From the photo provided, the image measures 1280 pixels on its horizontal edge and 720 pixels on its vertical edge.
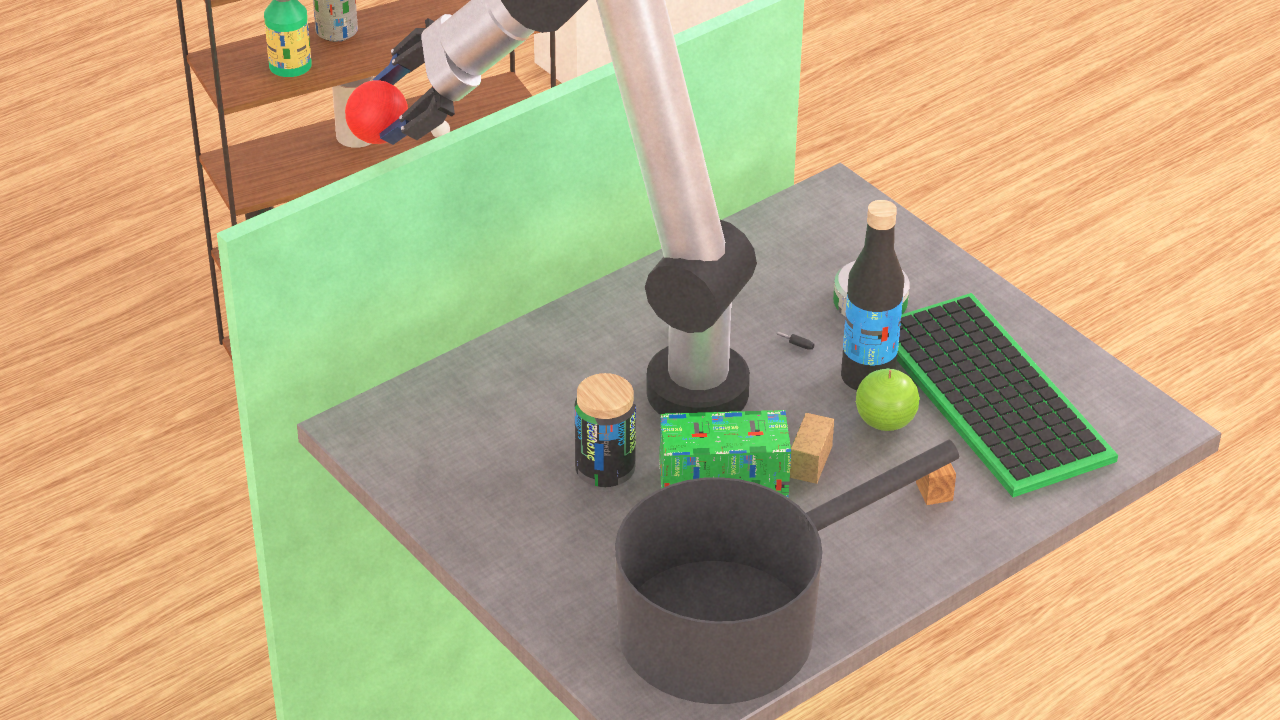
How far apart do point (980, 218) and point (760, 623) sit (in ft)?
7.48

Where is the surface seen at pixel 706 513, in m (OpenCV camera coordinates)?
(0.067, 0.154, 2.619)

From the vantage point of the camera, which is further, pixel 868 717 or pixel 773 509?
pixel 868 717

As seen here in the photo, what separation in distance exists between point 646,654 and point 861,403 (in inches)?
17.06

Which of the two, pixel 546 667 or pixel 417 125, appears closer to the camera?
pixel 546 667

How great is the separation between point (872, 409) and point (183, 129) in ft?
7.70

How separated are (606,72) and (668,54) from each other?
407 millimetres

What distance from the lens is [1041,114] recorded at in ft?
15.96

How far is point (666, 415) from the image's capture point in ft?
8.93

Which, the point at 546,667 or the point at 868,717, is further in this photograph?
the point at 868,717

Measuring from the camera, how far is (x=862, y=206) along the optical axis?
312.2 centimetres

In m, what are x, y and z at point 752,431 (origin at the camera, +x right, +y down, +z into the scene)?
(0.116, 0.074, 2.705)

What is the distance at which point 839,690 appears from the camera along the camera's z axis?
3.77 m

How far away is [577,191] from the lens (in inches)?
120.31

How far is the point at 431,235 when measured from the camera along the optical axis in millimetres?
2938

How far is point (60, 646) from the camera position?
12.547 feet

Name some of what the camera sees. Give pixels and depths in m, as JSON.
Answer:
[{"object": "bottle", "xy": [873, 300], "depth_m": 2.781}, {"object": "box", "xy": [726, 447], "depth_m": 2.686}]

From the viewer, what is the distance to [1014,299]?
299.0cm
